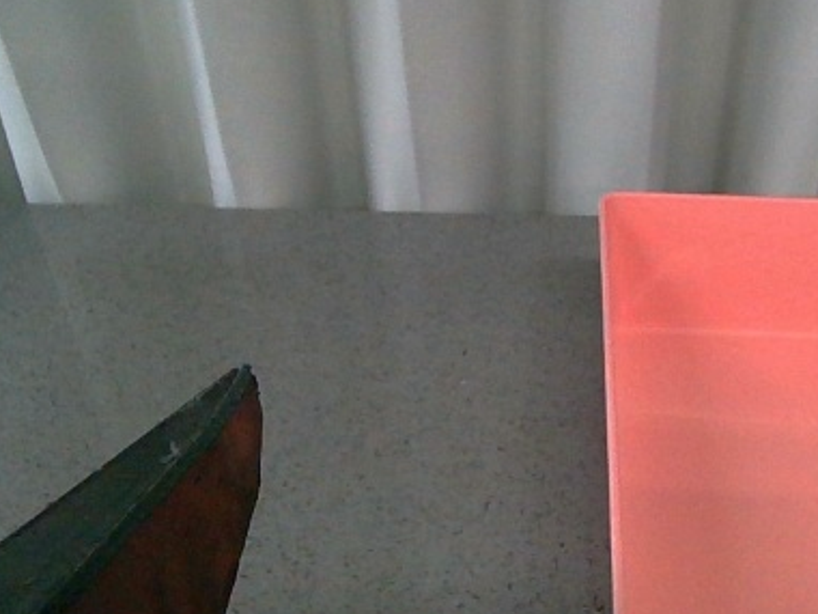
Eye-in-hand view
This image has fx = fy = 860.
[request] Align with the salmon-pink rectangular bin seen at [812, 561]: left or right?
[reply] Right
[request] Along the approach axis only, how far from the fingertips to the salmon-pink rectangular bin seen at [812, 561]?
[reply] About 20.9cm
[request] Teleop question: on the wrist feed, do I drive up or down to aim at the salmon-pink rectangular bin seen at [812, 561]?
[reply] Down
